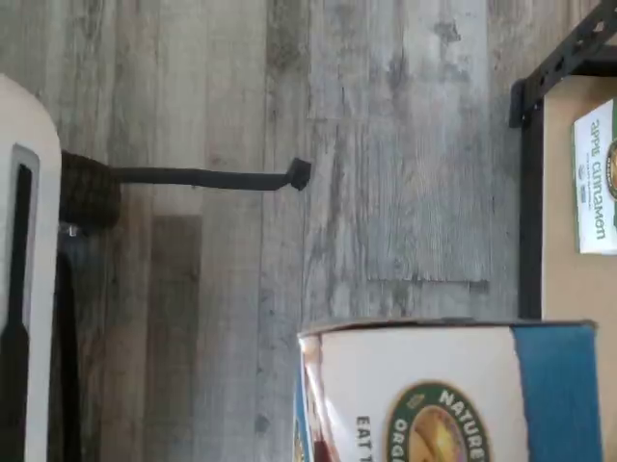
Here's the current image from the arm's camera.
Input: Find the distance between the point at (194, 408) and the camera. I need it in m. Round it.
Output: 0.62 m
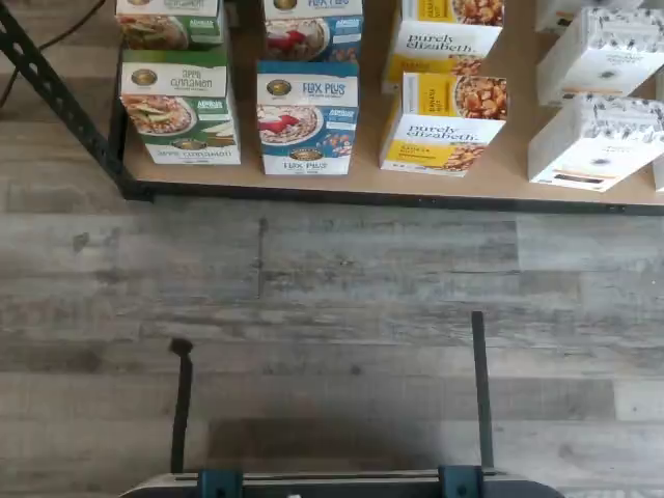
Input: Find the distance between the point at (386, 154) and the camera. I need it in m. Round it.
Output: 0.90 m
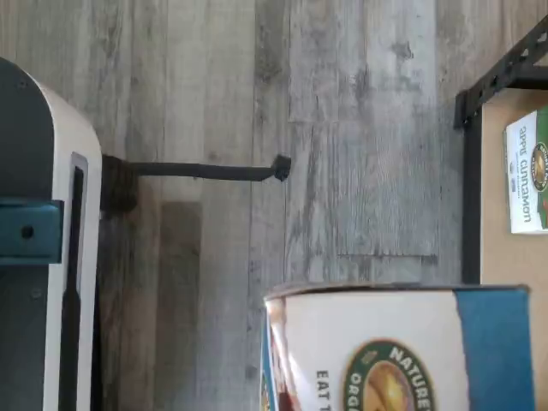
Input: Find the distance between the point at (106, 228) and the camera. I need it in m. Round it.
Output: 0.70 m
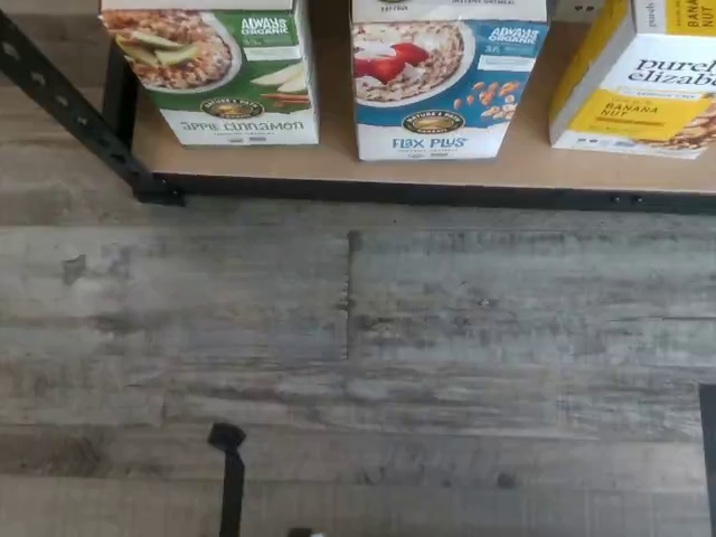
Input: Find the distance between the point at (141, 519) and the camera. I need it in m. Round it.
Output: 0.65 m
